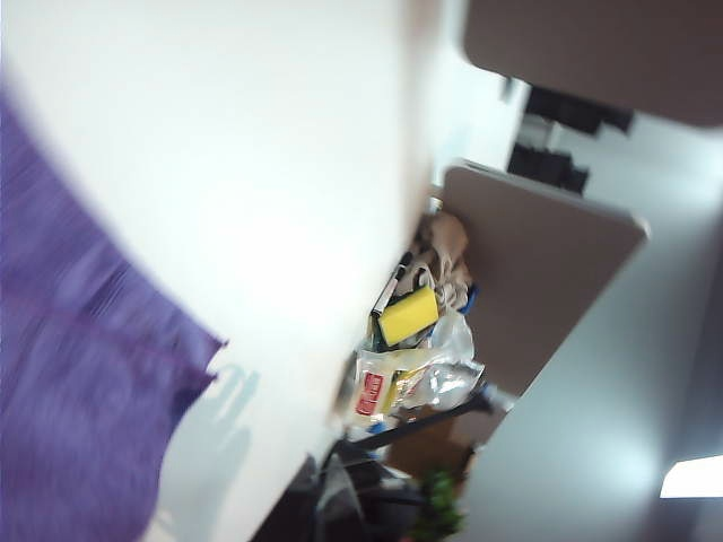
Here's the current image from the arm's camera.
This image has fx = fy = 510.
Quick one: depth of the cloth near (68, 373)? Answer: 257 millimetres from the camera.
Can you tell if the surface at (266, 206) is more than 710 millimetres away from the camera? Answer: No.
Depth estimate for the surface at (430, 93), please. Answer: Looks like 662 millimetres.
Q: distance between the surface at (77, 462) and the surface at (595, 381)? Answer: Just about 5194 millimetres.
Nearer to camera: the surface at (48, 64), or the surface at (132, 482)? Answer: The surface at (48, 64), by the look of it.
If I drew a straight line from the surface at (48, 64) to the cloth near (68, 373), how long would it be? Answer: Roughly 146 millimetres.
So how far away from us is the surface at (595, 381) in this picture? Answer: I'd estimate 4859 millimetres.
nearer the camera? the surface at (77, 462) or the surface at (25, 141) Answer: The surface at (25, 141), I think.
